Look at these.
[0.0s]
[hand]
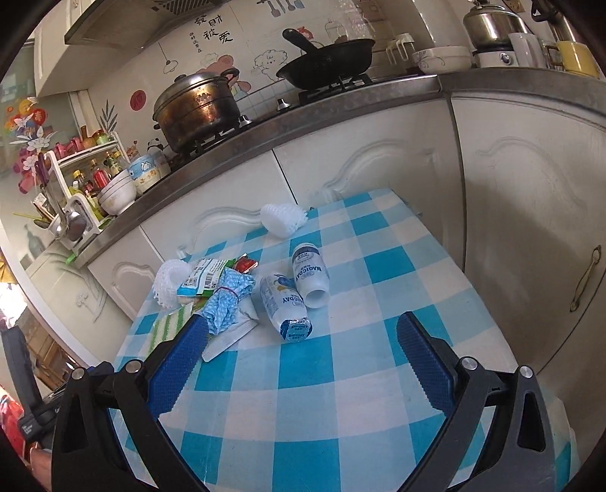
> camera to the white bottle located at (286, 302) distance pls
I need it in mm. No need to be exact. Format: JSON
{"value_mm": 238}
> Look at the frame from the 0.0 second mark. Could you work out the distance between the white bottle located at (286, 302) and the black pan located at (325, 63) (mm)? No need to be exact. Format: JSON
{"value_mm": 576}
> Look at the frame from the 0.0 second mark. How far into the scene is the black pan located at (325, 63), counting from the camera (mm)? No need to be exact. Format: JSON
{"value_mm": 450}
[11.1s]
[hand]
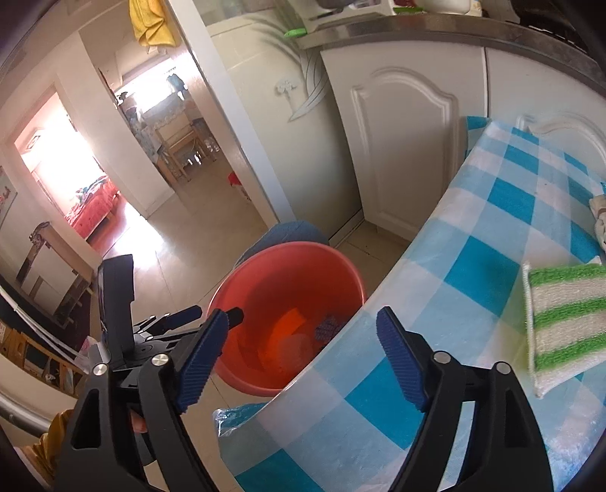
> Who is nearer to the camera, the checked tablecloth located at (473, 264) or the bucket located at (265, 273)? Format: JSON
{"value": "checked tablecloth"}
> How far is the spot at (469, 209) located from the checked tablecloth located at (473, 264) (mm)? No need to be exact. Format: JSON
{"value_mm": 65}
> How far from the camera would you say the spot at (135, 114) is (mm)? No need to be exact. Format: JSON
{"value_mm": 1732}
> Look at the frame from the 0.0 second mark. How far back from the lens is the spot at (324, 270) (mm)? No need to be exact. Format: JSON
{"value_mm": 275}
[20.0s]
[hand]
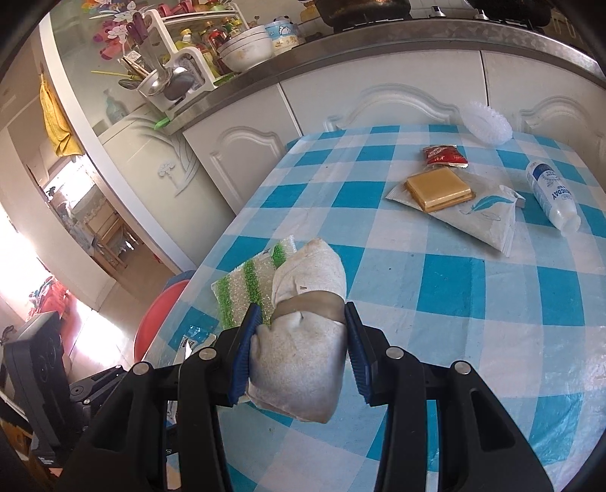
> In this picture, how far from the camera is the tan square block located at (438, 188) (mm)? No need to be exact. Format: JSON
{"value_mm": 202}
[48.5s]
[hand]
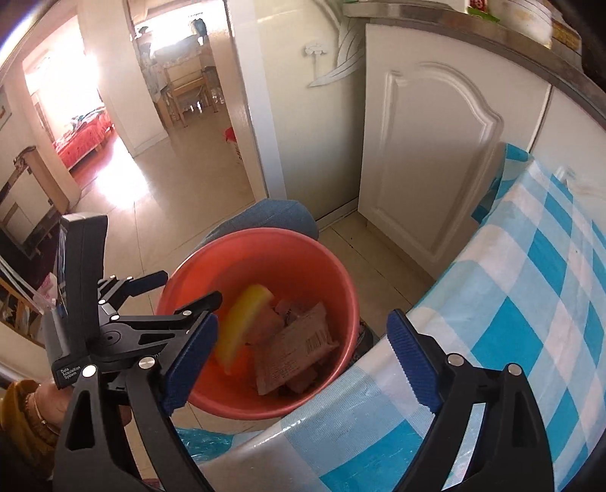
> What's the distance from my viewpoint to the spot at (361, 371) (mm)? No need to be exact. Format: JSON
{"value_mm": 114}
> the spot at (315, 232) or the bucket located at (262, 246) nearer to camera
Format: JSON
{"value": "bucket located at (262, 246)"}
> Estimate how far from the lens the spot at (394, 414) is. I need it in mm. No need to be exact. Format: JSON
{"value_mm": 94}
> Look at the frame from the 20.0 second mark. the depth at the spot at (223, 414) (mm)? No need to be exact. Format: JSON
{"value_mm": 147}
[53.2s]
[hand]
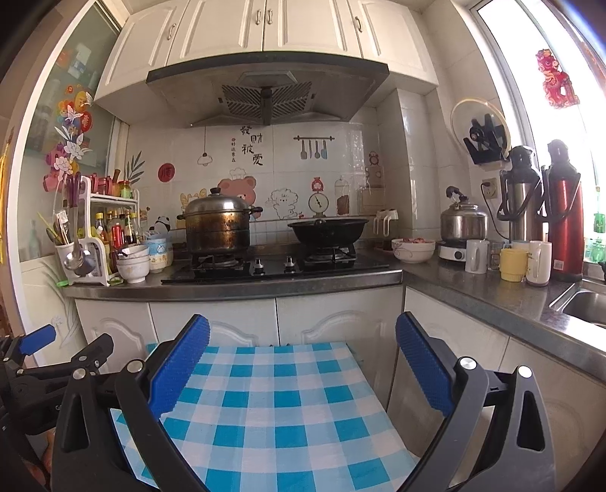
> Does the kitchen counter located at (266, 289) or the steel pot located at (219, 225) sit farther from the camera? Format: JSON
{"value": "steel pot"}
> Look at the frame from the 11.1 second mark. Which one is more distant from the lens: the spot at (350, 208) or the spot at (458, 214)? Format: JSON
{"value": "spot at (350, 208)"}
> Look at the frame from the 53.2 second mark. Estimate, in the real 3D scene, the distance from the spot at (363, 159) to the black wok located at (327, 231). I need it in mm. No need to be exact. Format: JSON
{"value_mm": 619}
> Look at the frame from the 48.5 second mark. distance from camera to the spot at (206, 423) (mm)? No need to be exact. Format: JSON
{"value_mm": 530}
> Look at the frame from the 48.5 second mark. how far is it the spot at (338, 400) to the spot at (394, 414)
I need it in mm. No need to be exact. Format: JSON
{"value_mm": 32}
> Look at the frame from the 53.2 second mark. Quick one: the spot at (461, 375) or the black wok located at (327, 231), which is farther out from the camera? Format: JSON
{"value": "black wok located at (327, 231)"}
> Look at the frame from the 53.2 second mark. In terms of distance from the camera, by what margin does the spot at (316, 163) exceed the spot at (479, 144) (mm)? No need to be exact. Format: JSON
{"value_mm": 457}
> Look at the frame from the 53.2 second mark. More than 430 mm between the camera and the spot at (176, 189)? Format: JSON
{"value": true}
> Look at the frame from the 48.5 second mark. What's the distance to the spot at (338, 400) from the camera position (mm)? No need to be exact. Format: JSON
{"value_mm": 103}
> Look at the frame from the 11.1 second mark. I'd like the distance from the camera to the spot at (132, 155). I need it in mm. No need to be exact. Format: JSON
{"value_mm": 1662}
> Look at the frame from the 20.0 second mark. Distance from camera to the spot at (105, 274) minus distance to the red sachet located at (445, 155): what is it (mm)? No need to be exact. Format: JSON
{"value_mm": 1594}
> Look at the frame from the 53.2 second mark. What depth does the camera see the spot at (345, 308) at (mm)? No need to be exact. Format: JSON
{"value_mm": 691}
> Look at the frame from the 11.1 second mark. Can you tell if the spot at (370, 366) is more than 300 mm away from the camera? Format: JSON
{"value": false}
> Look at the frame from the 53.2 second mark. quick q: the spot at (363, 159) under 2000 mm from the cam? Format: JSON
{"value": true}
